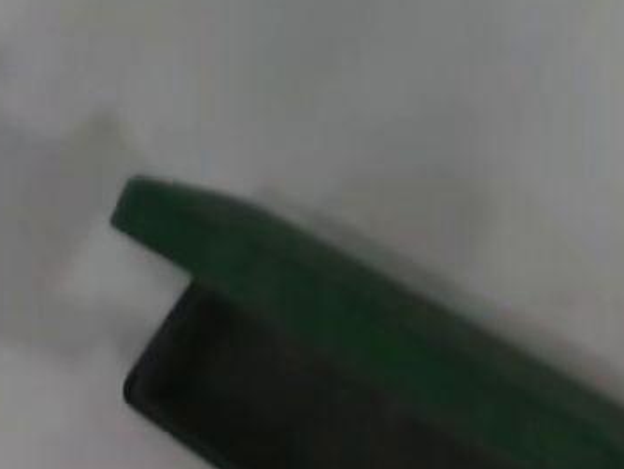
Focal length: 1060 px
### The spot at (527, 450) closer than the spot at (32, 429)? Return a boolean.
True

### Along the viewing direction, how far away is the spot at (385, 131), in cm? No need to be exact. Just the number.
37

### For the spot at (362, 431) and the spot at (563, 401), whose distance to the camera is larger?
spot at (362, 431)

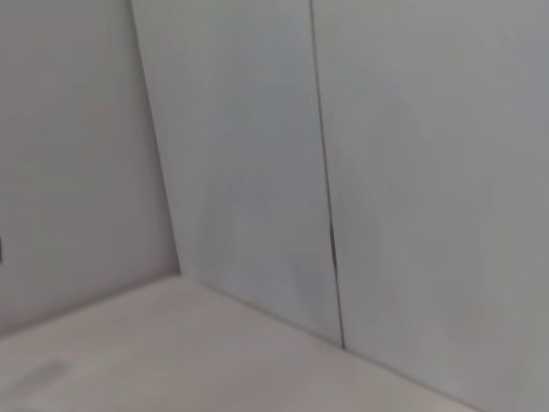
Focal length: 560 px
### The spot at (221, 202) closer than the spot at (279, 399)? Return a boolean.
False

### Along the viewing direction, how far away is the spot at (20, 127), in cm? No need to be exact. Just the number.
79

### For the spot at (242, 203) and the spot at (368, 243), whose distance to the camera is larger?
spot at (242, 203)

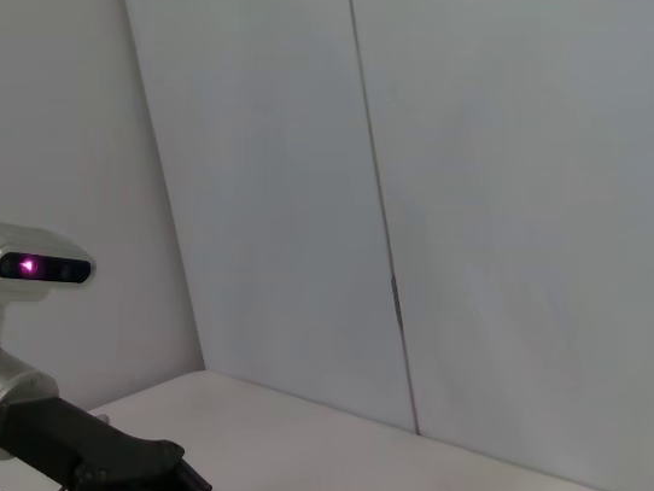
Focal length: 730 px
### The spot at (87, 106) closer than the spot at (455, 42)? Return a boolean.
False

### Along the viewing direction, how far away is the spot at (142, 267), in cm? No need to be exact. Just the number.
93

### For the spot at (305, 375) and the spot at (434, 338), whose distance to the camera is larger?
spot at (305, 375)

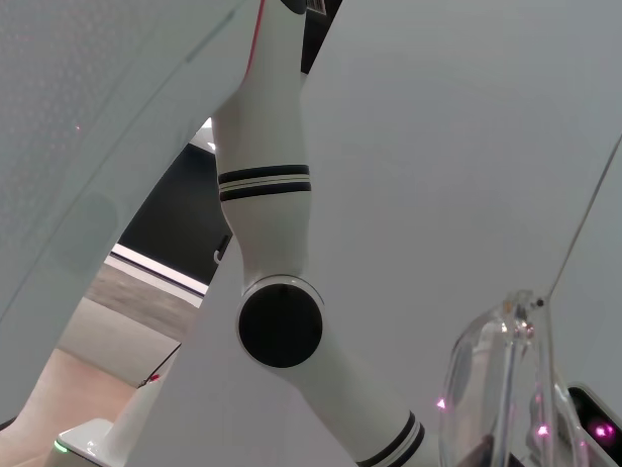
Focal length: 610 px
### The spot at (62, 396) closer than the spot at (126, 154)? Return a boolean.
False

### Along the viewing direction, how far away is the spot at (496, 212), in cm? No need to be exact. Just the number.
75

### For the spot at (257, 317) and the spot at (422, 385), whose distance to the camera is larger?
spot at (422, 385)

